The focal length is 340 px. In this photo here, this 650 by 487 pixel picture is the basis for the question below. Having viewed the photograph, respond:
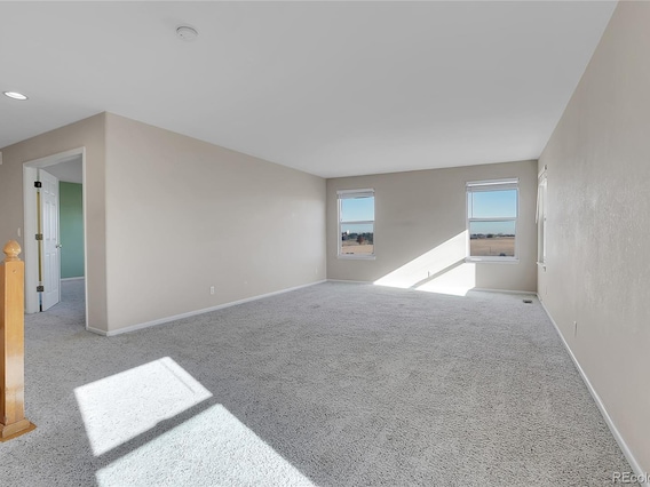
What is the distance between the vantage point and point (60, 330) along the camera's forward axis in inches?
153

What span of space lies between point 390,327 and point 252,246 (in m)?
2.76

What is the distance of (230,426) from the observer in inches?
76.6

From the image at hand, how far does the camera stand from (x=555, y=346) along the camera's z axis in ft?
10.8

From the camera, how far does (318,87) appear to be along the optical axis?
309cm

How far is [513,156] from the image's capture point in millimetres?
5811

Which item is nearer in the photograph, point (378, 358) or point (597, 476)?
point (597, 476)

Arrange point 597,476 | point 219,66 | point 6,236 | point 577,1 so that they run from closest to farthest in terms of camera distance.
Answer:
point 597,476 → point 577,1 → point 219,66 → point 6,236

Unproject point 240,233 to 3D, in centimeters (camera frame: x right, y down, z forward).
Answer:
(-136, -16, 550)

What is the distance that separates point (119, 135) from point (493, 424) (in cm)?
429

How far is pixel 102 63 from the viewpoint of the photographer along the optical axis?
8.58 feet

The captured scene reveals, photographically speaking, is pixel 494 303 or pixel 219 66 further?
pixel 494 303

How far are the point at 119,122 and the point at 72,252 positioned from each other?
6093 millimetres

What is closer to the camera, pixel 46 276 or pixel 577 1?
pixel 577 1

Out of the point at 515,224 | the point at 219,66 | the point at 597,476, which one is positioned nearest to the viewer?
the point at 597,476

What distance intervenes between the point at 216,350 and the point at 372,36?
290 cm

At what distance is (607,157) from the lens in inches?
83.6

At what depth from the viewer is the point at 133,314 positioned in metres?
3.90

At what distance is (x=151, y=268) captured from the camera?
4.13m

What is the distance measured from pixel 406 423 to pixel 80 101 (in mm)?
3961

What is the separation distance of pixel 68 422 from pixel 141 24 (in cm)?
246

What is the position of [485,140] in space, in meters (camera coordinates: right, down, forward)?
(2.24, -1.44, 4.82)

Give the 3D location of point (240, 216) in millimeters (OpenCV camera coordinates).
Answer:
(-1357, -432, 5509)
